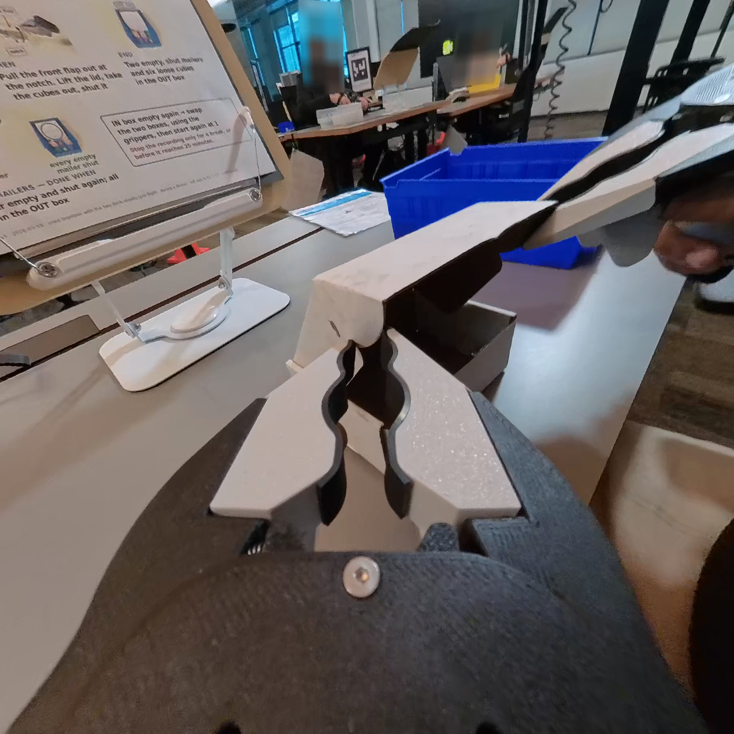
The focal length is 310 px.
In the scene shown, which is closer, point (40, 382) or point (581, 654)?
point (581, 654)

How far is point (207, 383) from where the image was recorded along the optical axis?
0.329 meters

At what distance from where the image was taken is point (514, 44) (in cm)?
433.4

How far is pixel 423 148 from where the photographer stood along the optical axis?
9.853ft

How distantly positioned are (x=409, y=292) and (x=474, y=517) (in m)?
0.227

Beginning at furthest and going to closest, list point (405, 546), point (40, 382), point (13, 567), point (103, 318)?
point (103, 318) → point (40, 382) → point (13, 567) → point (405, 546)

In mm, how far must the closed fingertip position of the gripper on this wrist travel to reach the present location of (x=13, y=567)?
291

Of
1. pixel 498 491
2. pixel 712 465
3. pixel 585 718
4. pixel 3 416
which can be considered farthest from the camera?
pixel 3 416

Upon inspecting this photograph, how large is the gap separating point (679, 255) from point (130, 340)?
1.876 feet

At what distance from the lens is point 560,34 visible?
474.9cm

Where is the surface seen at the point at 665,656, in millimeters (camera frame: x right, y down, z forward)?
(184, 178, 190)

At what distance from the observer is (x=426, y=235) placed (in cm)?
17.8

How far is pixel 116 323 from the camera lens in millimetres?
474

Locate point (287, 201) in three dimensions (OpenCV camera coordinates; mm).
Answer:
(-674, -1398, 2604)

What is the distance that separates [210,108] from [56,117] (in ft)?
0.415

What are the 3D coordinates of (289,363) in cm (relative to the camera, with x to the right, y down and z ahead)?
(-5.3, -0.2, 20.9)

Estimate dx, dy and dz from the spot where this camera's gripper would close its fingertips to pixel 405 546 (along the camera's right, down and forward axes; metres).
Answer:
(0.023, 0.122, 0.032)

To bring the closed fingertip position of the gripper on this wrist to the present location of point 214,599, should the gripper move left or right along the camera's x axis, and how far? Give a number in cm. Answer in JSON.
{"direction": "left", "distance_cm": 2.3}

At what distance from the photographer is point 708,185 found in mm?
169

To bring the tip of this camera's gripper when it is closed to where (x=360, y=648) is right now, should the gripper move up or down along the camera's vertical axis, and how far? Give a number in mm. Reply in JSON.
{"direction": "down", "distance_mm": 54}

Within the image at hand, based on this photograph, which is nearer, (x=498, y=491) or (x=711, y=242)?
(x=498, y=491)

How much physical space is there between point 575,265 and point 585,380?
0.702ft

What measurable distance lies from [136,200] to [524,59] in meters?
1.160

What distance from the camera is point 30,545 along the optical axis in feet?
0.723

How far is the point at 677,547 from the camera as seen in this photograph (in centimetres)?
22.6

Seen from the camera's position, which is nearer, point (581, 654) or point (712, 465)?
point (581, 654)

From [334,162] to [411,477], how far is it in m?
2.954
